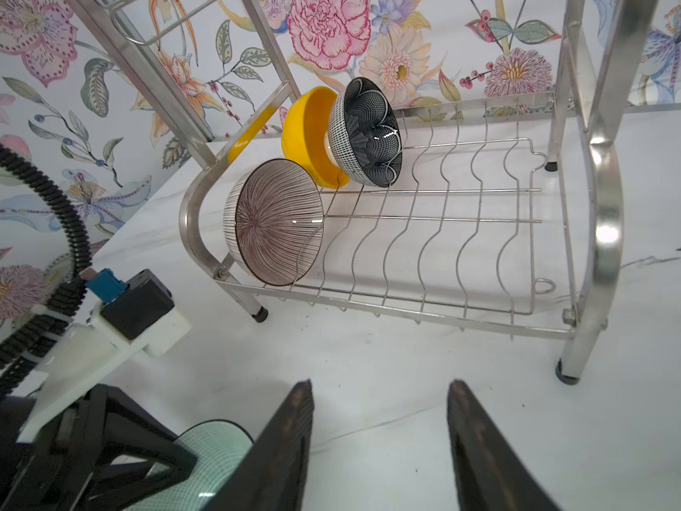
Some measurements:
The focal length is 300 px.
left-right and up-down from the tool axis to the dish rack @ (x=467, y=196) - right by 4.7 in, down by 2.1 in
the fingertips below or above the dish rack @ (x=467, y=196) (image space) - below
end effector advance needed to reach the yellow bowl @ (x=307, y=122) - 10.9 in
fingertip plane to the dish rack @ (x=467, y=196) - 11.5 in
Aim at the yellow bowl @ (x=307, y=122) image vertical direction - up
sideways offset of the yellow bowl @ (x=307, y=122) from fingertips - left by 2.7 in
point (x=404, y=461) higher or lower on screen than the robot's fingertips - lower
